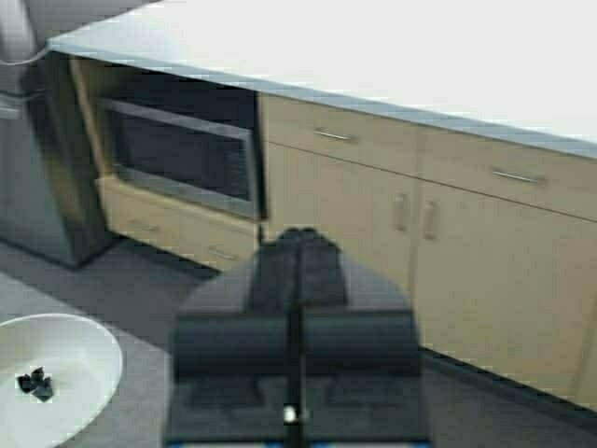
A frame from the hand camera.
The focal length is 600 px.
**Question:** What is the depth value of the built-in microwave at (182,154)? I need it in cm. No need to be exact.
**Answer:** about 186 cm

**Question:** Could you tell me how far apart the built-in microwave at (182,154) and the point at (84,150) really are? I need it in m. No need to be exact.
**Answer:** about 0.37 m

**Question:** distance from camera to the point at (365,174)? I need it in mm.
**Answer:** about 1506 mm

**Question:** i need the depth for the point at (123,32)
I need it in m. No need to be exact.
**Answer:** about 1.89 m

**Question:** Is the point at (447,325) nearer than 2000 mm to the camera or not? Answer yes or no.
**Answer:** yes

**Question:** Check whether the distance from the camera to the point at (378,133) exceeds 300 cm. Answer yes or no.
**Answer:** no

